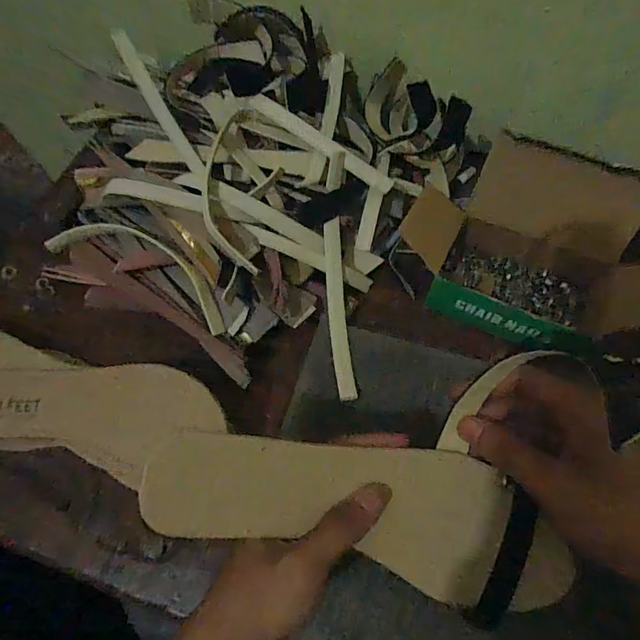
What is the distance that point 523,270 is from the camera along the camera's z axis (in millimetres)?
367

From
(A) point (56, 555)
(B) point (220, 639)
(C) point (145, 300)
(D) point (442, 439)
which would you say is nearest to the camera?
(B) point (220, 639)

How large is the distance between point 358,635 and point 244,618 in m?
0.091

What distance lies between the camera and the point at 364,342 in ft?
1.154

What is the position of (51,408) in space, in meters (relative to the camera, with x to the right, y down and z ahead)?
(-0.207, 0.068, 0.340)

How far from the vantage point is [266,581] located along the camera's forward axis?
0.226m

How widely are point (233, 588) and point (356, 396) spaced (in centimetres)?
14.6

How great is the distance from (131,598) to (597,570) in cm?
30.4

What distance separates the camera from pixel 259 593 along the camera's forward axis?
0.225m

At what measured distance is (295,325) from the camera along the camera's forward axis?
34.4 centimetres

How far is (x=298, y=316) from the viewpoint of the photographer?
0.346 meters

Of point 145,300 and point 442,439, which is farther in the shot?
point 145,300

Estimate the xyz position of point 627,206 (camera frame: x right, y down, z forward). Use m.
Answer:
(0.221, -0.082, 0.317)

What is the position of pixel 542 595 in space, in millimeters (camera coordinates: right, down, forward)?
(124, 154, 246)

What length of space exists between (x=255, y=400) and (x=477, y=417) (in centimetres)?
15.9

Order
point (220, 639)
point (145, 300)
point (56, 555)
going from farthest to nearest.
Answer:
1. point (145, 300)
2. point (56, 555)
3. point (220, 639)

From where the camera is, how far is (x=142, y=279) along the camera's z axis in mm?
362

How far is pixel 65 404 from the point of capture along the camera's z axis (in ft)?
1.128

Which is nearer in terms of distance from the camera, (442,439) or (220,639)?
(220,639)

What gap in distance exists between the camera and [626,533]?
283mm

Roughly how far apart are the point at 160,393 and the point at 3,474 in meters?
0.117

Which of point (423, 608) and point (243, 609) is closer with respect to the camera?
point (243, 609)

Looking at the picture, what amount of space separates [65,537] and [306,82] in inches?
15.98
